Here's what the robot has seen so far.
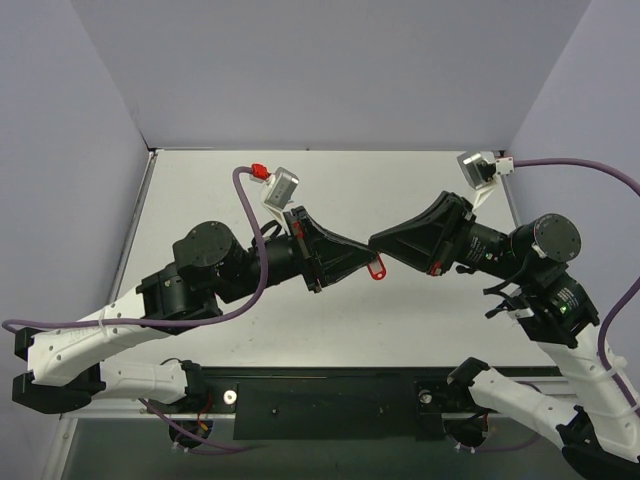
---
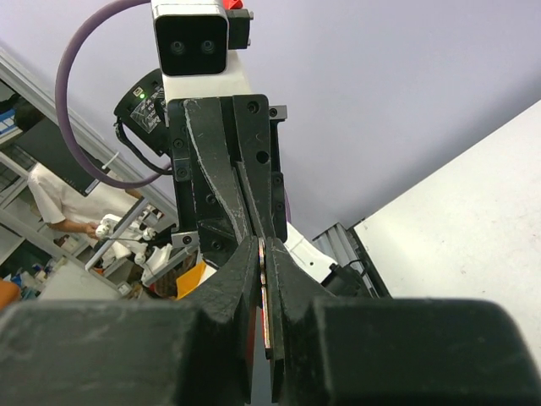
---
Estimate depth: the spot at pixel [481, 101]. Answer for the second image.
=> About 803mm
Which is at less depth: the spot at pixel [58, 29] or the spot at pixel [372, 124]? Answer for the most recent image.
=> The spot at pixel [58, 29]
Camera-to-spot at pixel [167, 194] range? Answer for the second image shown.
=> About 816mm
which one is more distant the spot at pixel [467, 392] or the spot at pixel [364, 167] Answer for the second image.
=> The spot at pixel [364, 167]
